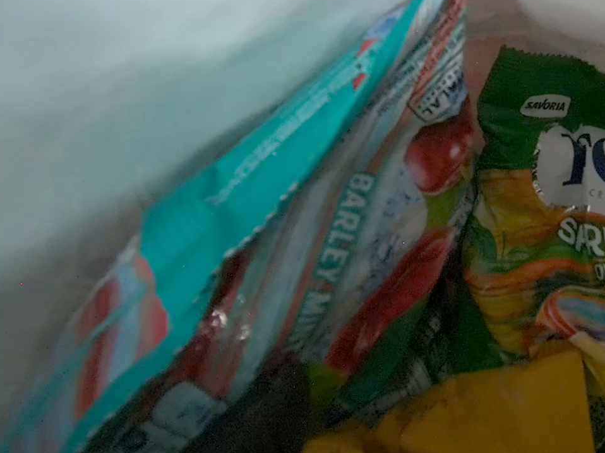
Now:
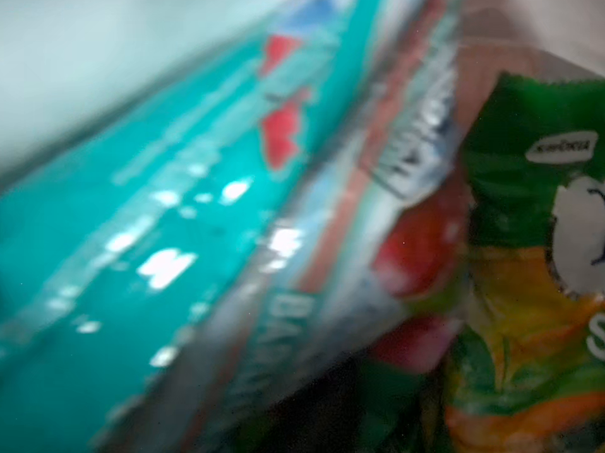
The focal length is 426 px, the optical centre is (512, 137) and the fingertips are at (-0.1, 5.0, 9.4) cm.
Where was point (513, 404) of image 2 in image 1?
[508, 267]
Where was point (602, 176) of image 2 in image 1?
[573, 128]
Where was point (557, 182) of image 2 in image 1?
[540, 128]
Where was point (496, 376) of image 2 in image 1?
[498, 252]
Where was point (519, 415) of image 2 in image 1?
[511, 271]
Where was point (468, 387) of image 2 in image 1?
[479, 257]
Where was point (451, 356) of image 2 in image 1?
[467, 239]
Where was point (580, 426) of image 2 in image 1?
[551, 276]
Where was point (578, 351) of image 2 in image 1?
[552, 238]
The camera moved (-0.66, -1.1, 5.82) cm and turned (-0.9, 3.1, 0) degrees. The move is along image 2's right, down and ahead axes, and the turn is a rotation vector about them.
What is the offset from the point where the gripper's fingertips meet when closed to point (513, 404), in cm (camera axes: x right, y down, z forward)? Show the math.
Match in image 1: (508, 267)
Lens distortion: small
Without the rotation = (508, 267) rotated by (0.9, -3.1, 0) degrees = (485, 260)
Disparity in y = 260 − 404 = -144 px
Pixels from centre = 260 − 137 = 123 px
Depth = (focal length × move down − pixels from centre × move ahead) ÷ disparity = (426 × (-1.1) − 123 × 5.82) ÷ (-144) = (-468.6 − 715.86) ÷ (-144) = -1184.46 ÷ (-144) = 8.2 cm
Right of the camera ≈ 0.0 cm
Down from the camera ≈ 4.8 cm
From the fingertips = (right, down, depth) − fingertips = (0.0, 4.8, 8.2) − (-0.1, 5.0, 9.4) = (0.1, -0.2, -1.2) cm
Is that point where the fingertips would close? yes
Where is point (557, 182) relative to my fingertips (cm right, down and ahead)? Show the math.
Match in image 1: (540, 128)
Lens distortion: small, but non-square pixels can throw off triangulation
Depth by eye ≈ 10.6 cm
Right of the camera = (x − centre x) × depth ÷ focal length = (557 − 512) × 10.6 ÷ 426 = 1.1 cm
Down from the camera = (y − centre y) × depth ÷ focal length = (182 − 137) × 10.6 ÷ 426 = 1.1 cm
From the fingertips = (right, down, depth) − fingertips = (1.1, 1.1, 10.6) − (-0.1, 5.0, 9.4) = (1.2, -3.9, 1.2) cm
Is that point where the fingertips would close? no
